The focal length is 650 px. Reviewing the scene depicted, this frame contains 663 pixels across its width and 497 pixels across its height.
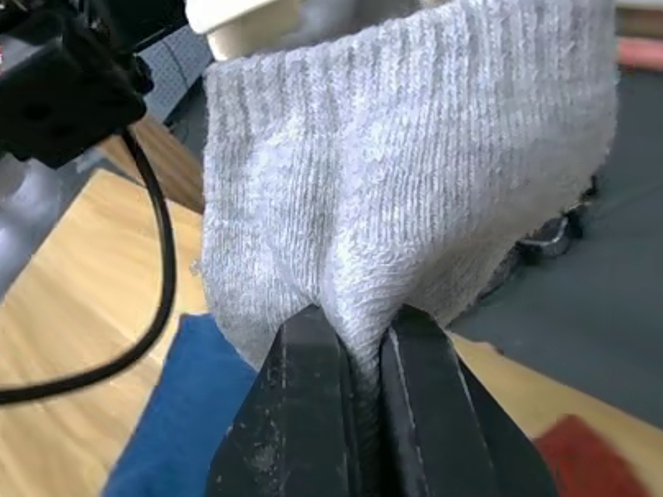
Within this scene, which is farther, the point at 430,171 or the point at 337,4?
the point at 337,4

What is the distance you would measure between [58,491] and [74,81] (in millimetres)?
357

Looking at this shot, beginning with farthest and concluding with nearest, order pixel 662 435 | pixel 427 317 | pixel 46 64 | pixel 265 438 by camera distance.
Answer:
pixel 662 435, pixel 46 64, pixel 427 317, pixel 265 438

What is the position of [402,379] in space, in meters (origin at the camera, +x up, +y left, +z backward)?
(-0.015, -0.008, -0.072)

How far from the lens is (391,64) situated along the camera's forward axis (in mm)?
86

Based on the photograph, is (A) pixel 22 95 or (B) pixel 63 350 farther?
(B) pixel 63 350

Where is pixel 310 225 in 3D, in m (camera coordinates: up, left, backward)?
(0.003, 0.003, -0.092)

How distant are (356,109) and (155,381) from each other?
0.35 meters

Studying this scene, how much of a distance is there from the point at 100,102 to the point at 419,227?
3.34 inches

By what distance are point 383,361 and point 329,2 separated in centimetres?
9.1

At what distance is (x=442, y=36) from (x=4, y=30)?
87 millimetres

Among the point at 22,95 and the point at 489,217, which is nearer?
the point at 489,217

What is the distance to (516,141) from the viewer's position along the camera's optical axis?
8.4 centimetres

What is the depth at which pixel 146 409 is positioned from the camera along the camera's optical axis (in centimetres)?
38.9

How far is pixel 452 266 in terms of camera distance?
0.09 metres

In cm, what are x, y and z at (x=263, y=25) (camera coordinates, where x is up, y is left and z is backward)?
(4.4, 1.3, -12.4)

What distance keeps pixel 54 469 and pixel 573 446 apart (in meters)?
0.33

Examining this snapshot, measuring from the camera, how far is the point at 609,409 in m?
0.26

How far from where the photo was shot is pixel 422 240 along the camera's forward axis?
0.09 metres

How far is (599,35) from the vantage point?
83mm

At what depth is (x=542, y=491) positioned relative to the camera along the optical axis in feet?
0.20

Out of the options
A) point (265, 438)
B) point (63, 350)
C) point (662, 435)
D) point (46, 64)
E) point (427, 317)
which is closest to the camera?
point (265, 438)

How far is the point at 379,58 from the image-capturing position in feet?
0.28
